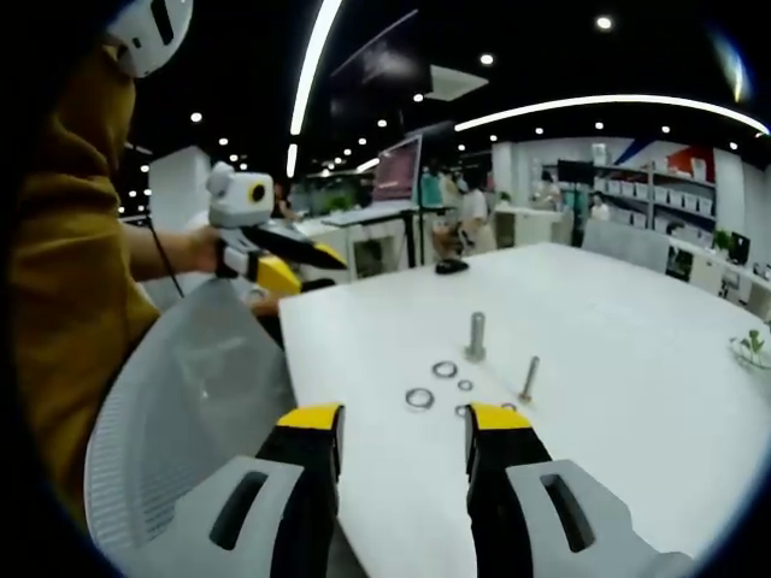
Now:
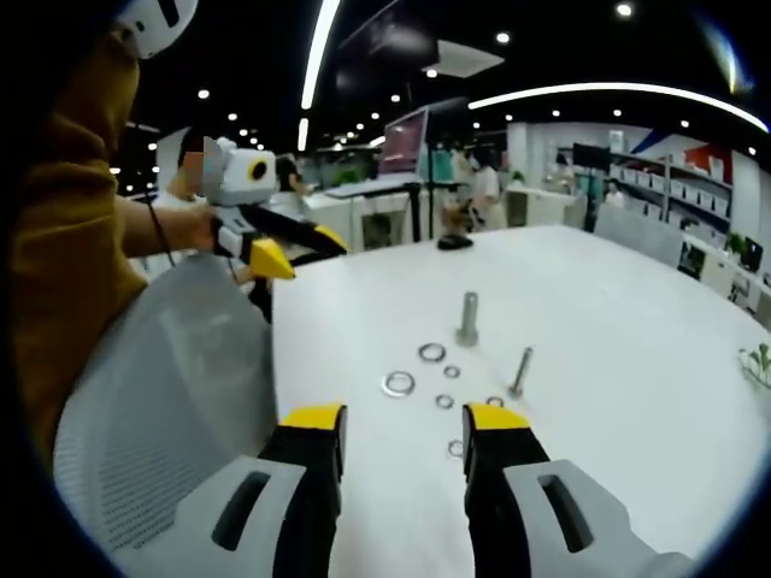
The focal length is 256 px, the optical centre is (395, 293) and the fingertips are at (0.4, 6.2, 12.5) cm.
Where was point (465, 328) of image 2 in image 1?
[474, 345]
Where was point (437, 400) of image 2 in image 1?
[455, 412]
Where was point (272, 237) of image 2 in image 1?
[277, 256]
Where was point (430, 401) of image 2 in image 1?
[448, 413]
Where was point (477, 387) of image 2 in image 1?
[490, 396]
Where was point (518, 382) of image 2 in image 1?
[527, 389]
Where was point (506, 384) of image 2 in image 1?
[516, 392]
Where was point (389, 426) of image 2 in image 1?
[414, 437]
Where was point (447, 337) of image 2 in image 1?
[457, 355]
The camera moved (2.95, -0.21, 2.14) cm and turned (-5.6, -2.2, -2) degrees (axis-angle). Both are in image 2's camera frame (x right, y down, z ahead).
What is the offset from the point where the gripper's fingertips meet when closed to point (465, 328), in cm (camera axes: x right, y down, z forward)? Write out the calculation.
Match in image 1: (474, 345)
Lens distortion: too large to triangulate
Depth ≈ 30.2 cm
Right of the camera ≈ 8.6 cm
Down from the camera ≈ 4.3 cm
Offset = (right, down, depth) − fingertips = (8.6, 4.3, 30.2) − (0.4, 6.2, 12.5) = (8.2, -1.9, 17.7) cm
Between the fingers? no
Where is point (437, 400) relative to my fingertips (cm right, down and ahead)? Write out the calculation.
Match in image 1: (455, 412)
Lens distortion: too large to triangulate
Depth ≈ 23.7 cm
Right of the camera ≈ 4.3 cm
Down from the camera ≈ 10.7 cm
Offset = (right, down, depth) − fingertips = (4.3, 10.7, 23.7) − (0.4, 6.2, 12.5) = (3.9, 4.5, 11.2) cm
Between the fingers? no
